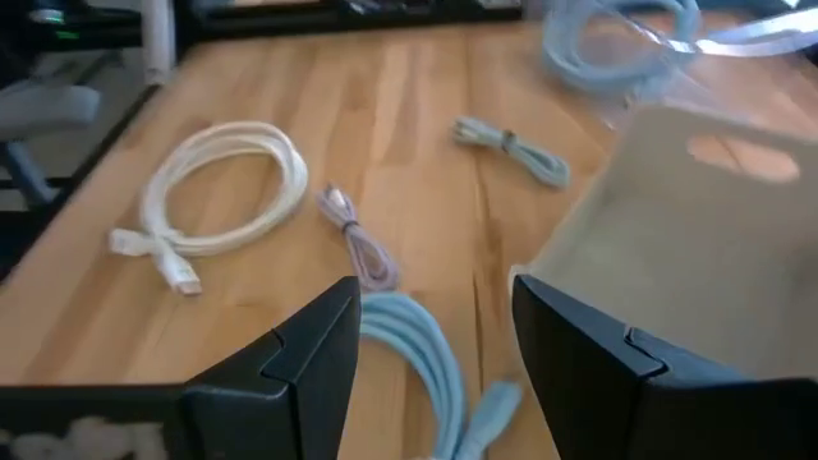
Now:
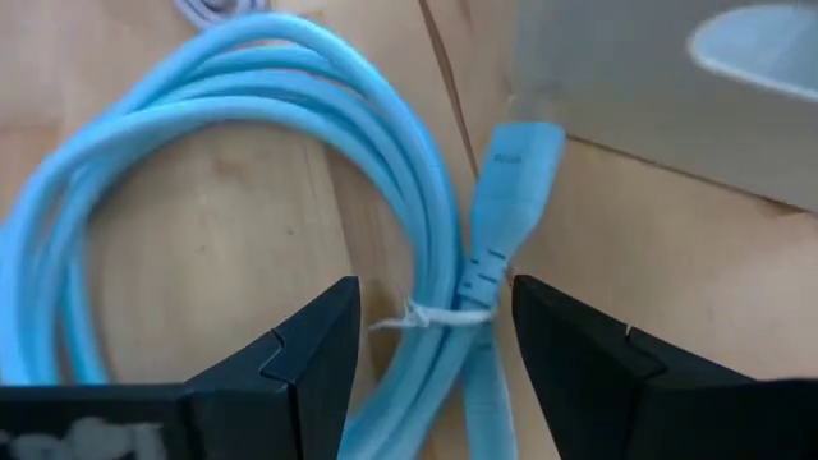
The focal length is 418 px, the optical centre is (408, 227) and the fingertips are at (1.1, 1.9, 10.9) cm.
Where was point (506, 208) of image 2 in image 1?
[486, 420]
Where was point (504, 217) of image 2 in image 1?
[484, 424]
